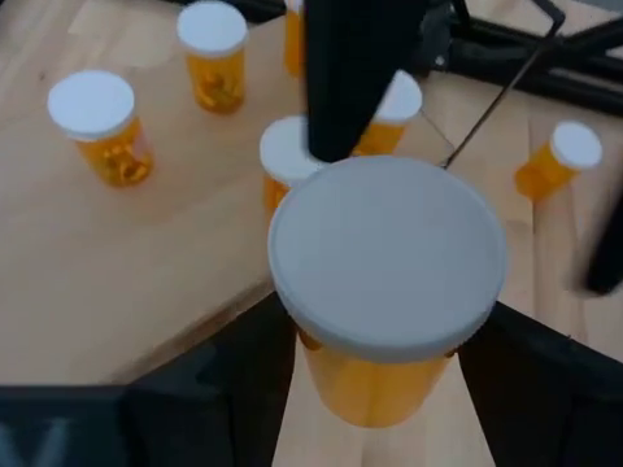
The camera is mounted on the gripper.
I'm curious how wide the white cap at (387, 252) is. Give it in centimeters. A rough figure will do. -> Approximately 4 cm.
